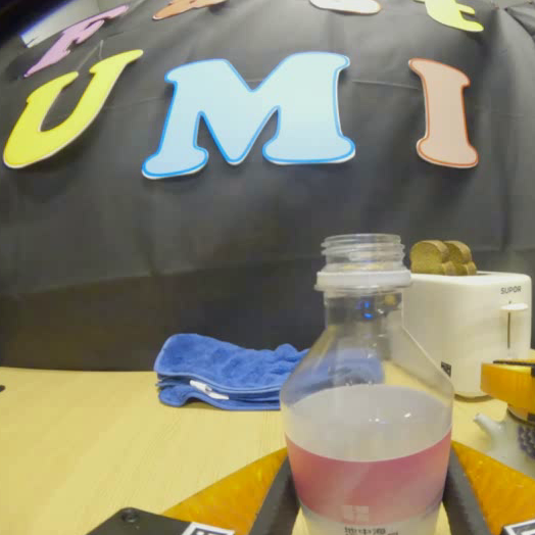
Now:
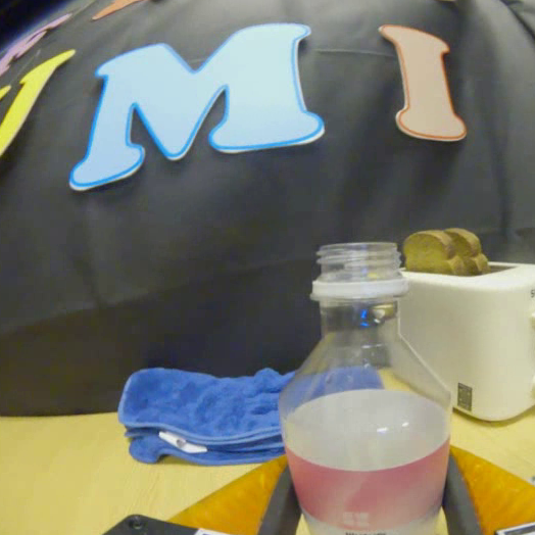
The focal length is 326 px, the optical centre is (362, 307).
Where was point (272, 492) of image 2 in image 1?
on the gripper
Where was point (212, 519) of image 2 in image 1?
on the gripper
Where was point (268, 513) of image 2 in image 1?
on the gripper
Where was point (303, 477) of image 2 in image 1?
on the gripper
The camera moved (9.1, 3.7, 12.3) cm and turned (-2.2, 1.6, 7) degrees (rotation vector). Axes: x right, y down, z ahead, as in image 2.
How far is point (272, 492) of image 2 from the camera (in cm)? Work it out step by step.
In image 1: it moves with the camera, so can't triangulate
Estimated depth ≈ 9.6 cm
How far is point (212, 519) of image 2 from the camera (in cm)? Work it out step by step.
In image 1: it moves with the camera, so can't triangulate
Estimated depth ≈ 7.0 cm
